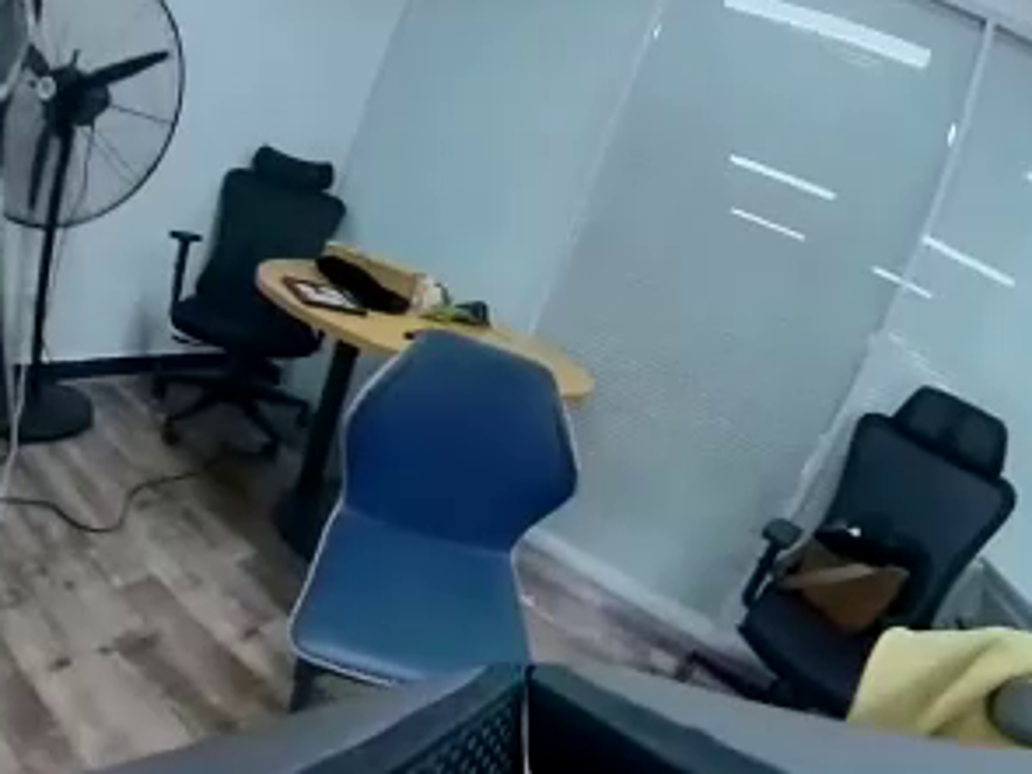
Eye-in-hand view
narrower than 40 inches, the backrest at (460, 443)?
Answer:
yep
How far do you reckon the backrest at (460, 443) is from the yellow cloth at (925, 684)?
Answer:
849 millimetres
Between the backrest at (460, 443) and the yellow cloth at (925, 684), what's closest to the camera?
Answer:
the yellow cloth
